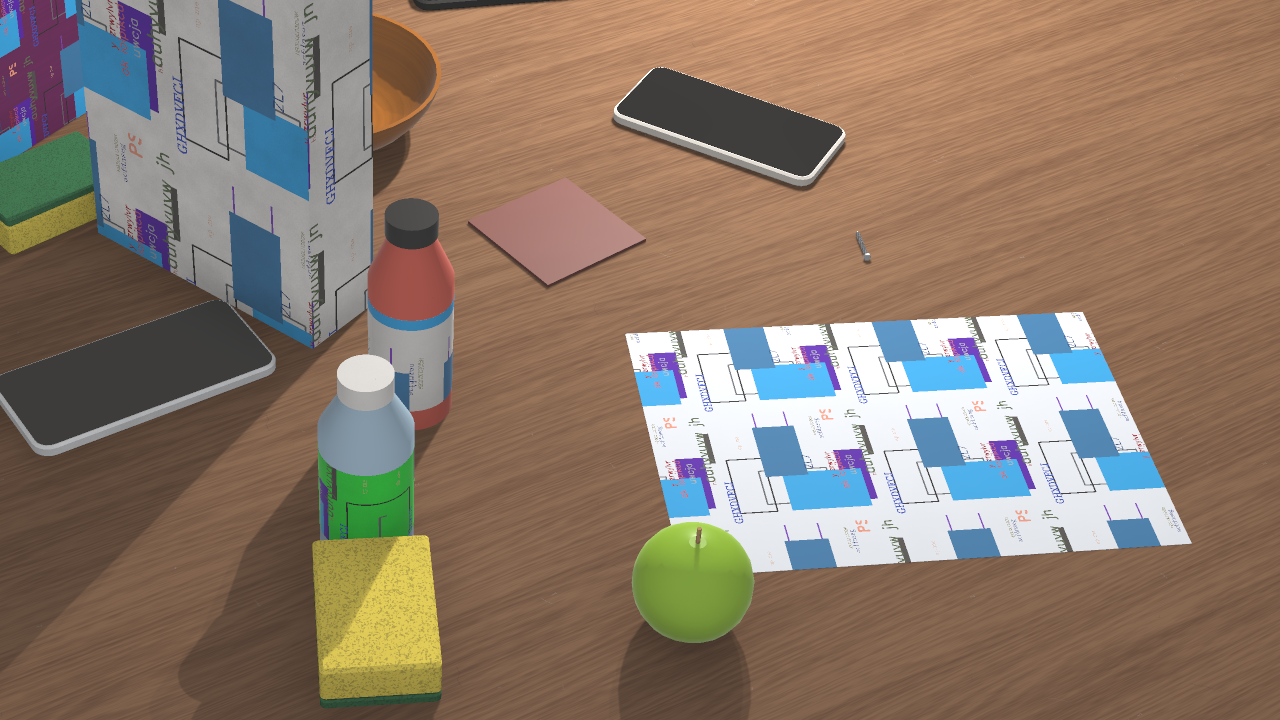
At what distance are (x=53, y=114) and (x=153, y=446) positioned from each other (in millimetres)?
323

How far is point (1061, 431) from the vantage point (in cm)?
141.0

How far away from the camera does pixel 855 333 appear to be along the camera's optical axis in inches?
57.74

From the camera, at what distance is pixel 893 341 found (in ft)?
4.801

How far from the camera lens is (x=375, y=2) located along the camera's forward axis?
1.720m

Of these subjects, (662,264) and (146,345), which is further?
(662,264)

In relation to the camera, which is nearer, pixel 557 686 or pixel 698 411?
pixel 557 686

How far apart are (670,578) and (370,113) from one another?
34.0 centimetres

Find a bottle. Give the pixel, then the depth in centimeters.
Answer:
(414, 309), 131.1 centimeters

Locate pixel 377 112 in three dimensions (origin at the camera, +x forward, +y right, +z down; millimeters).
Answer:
(1605, -180, -170)

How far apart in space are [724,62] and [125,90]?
18.74 inches

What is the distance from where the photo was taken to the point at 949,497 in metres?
1.358

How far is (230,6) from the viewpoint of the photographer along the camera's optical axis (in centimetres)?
129.7

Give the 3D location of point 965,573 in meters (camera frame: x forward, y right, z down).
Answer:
(1.312, 0.182, 0.120)

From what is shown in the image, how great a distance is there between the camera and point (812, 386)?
142.5 centimetres

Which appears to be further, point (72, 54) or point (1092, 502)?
point (72, 54)

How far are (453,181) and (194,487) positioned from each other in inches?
13.01

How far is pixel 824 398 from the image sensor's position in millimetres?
1417
